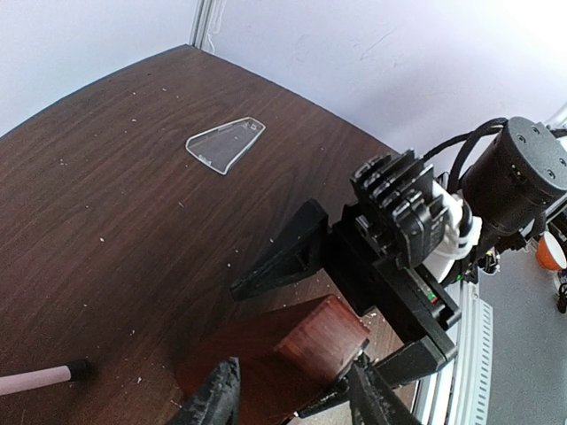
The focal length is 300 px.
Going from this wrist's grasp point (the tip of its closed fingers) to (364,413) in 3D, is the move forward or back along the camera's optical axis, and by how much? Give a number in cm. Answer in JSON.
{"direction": "back", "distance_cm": 2.2}

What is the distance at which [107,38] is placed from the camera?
41.2 centimetres

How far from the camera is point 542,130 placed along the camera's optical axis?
131mm

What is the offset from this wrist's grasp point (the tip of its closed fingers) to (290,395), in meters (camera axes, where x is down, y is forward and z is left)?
(0.016, 0.010, 0.002)

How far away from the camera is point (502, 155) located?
136mm

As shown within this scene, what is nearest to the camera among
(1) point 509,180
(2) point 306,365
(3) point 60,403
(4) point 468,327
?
(2) point 306,365

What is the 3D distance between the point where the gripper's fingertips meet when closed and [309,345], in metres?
0.02

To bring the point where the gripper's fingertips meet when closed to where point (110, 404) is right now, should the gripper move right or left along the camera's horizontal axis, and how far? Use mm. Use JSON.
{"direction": "left", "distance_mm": 164}

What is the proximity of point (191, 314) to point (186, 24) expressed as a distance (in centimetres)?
67.6

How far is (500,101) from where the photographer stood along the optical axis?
1.628 feet

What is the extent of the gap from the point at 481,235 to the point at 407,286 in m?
0.07

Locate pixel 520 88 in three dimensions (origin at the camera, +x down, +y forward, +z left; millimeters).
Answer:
(-282, 458, -483)

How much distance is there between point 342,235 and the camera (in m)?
0.19

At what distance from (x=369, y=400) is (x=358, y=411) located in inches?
0.70

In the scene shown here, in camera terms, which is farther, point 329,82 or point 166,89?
point 329,82

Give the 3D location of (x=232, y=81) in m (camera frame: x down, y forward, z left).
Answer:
(-0.295, 0.575, 0.125)

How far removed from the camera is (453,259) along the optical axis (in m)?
0.16

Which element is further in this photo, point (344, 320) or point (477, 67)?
point (477, 67)

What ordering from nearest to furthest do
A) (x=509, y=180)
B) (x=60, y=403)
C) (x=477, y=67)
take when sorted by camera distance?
(x=509, y=180), (x=60, y=403), (x=477, y=67)

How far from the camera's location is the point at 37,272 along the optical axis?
0.24 m

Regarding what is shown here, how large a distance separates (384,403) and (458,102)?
2.175 ft

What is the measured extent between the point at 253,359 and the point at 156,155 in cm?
35.9

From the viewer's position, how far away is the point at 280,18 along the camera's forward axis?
0.58m

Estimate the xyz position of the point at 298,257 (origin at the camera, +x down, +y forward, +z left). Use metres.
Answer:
(0.024, 0.202, -0.004)

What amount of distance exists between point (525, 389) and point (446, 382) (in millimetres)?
214

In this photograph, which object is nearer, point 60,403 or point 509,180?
point 509,180

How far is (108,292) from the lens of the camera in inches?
10.24
